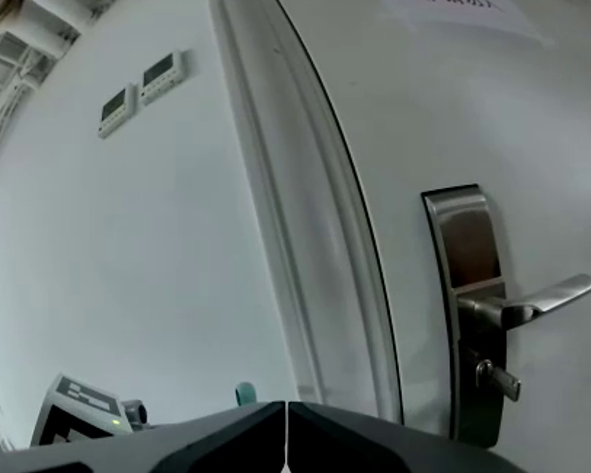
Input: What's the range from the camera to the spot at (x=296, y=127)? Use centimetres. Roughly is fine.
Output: It's about 25 centimetres away.
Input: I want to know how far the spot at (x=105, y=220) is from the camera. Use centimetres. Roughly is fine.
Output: The depth is 31 centimetres.
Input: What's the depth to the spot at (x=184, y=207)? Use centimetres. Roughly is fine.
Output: Around 27 centimetres.
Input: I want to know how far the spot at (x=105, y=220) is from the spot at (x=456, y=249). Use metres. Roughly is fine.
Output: Best guess: 0.49 metres.
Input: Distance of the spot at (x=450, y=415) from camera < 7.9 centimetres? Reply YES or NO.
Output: NO
